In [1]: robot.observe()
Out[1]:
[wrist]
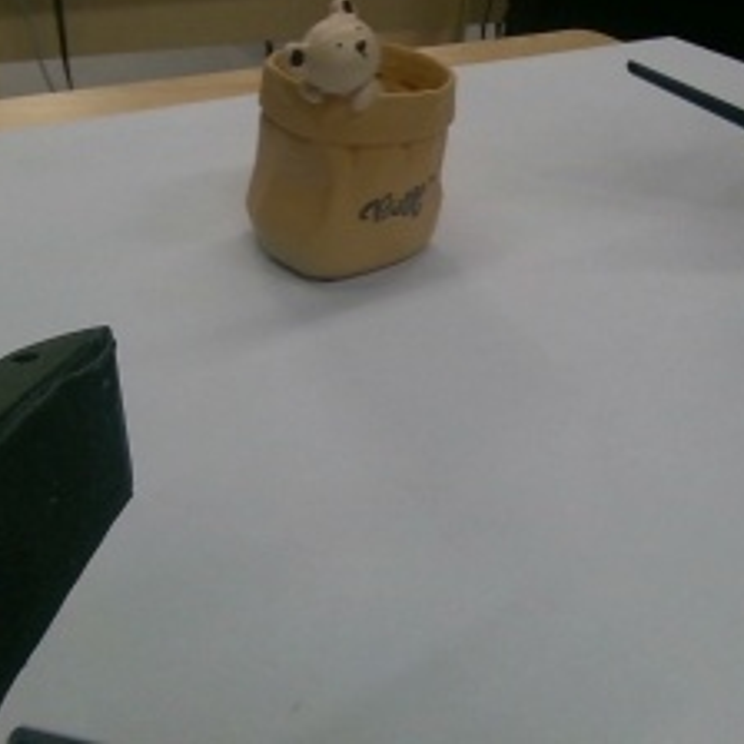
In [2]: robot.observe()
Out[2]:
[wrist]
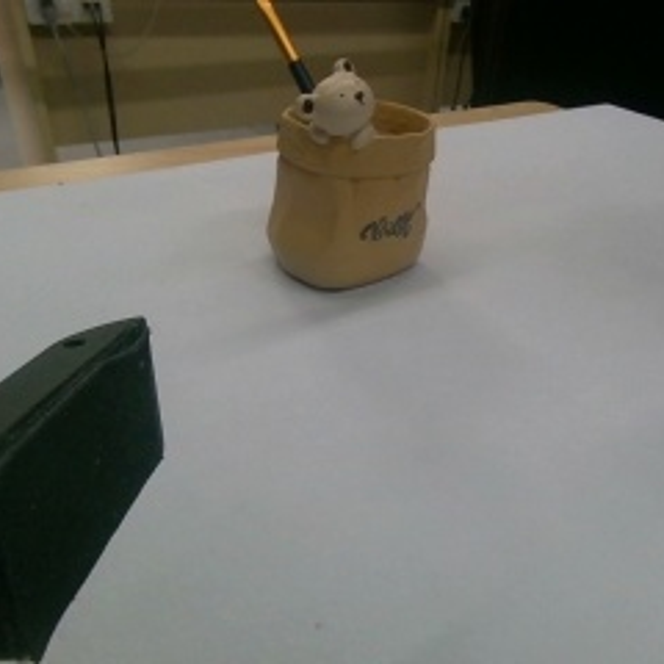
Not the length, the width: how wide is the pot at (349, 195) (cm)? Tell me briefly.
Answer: Side to side, the width of the pot at (349, 195) is about 7.5 cm.
